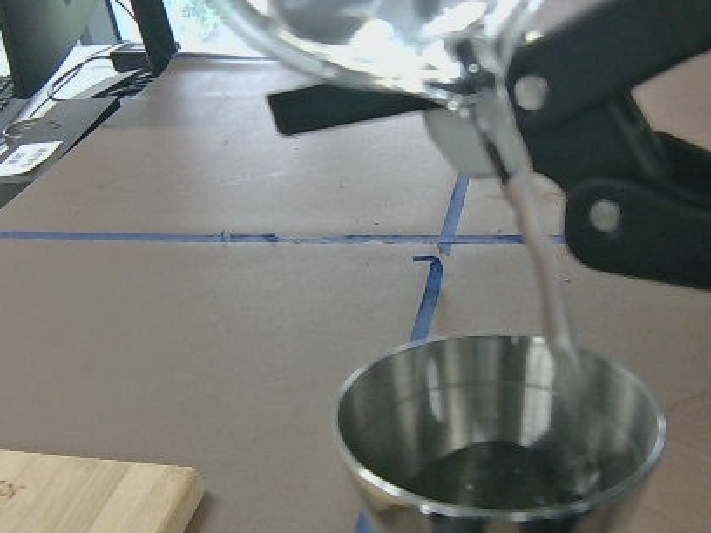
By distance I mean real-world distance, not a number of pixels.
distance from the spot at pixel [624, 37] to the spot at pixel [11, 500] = 38.3 cm
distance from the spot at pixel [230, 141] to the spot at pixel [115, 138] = 13.0 cm
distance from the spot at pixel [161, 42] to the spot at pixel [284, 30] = 99.7 cm
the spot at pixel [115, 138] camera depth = 83.3 cm
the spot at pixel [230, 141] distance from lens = 78.5 cm
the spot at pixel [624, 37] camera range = 12.7 cm
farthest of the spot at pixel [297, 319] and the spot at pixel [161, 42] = The spot at pixel [161, 42]
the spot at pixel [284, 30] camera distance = 15.9 cm
